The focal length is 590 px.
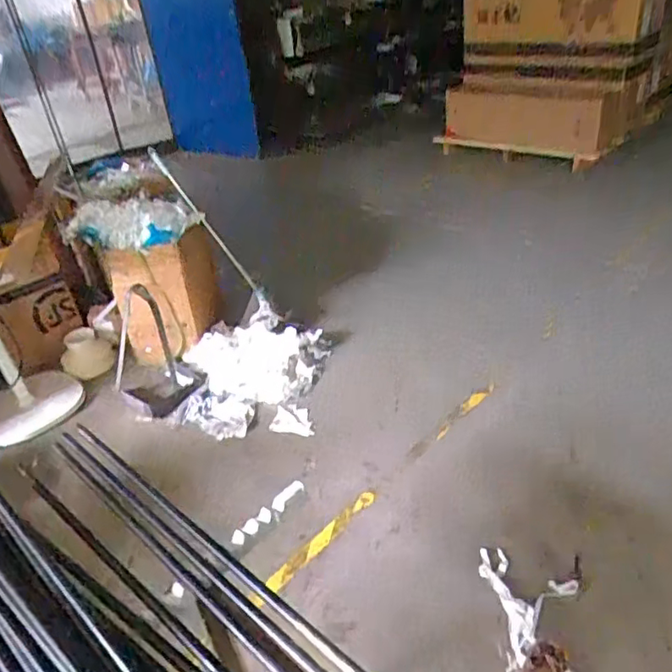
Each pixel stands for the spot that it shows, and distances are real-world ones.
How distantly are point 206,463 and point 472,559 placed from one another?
965mm

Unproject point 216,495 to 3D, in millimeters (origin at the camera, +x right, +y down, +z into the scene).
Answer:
(-422, 562, 2066)

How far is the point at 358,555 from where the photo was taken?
5.089 ft

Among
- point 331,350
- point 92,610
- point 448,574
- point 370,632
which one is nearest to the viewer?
point 92,610

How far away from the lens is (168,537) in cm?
91.6

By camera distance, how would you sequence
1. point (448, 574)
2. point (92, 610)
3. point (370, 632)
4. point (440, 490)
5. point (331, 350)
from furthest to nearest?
point (331, 350)
point (440, 490)
point (448, 574)
point (370, 632)
point (92, 610)

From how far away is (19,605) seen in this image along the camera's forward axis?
787 mm

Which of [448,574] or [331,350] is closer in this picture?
[448,574]

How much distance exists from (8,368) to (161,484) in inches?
27.70

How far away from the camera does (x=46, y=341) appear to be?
2.323m

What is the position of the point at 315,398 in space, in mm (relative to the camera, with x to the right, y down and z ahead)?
(-74, 223, 2101)

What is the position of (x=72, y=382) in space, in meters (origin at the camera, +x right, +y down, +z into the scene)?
(-1.056, 0.185, 2.349)

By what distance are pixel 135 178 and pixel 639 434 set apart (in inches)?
86.98

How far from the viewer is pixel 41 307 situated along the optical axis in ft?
7.659

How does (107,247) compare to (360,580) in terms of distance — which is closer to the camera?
(360,580)

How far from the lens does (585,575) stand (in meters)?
1.399

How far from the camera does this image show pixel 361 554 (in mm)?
1553

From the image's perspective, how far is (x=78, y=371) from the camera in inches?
94.31

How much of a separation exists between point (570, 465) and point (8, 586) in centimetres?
151.8

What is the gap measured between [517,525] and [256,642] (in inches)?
42.86

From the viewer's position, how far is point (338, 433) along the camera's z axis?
6.938 feet

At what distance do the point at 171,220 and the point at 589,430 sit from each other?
5.445ft

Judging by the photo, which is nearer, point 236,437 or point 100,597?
point 100,597
